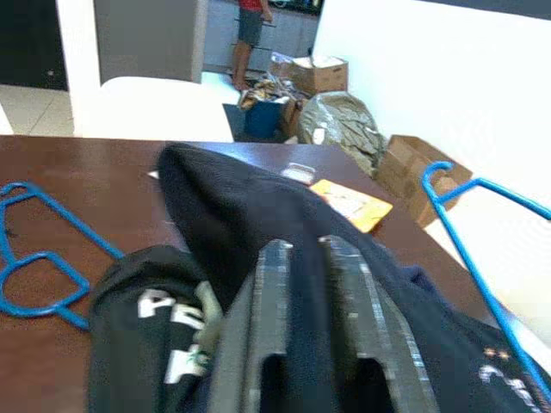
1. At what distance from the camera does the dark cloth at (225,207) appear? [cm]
13.7
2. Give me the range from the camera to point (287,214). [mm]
135
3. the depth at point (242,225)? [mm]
131
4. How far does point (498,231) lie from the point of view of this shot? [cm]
58.6
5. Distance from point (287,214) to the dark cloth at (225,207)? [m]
0.025
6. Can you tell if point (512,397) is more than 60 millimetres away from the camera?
yes
